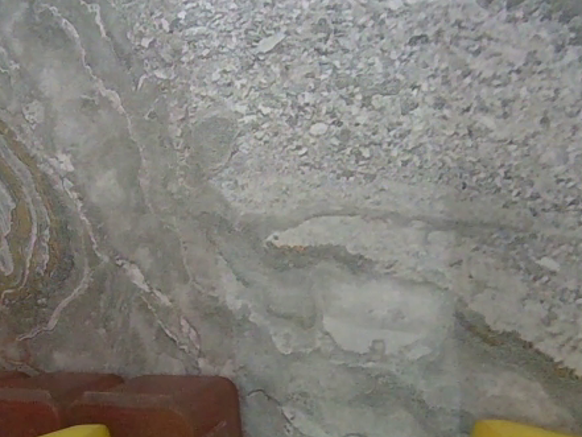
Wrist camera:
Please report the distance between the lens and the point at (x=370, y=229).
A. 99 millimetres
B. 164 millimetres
A.
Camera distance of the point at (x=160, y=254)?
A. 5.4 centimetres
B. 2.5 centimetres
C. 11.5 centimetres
C.
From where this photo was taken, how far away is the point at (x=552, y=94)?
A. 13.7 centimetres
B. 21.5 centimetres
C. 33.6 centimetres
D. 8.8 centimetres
D.
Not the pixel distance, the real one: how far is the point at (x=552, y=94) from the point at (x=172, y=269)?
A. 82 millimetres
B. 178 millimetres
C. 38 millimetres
A.
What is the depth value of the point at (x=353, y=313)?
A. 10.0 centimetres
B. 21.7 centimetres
A.
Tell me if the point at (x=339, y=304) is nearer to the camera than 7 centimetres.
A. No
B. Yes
A.
